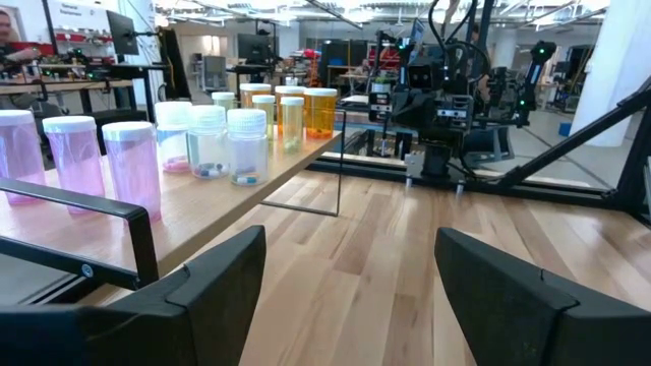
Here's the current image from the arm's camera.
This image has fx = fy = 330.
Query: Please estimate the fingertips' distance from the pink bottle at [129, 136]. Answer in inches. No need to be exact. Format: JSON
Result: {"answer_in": 6}
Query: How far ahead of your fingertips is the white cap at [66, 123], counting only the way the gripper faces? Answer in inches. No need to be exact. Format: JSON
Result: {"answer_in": 4}
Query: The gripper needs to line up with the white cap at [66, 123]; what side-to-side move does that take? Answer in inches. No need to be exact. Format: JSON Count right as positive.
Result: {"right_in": -7}
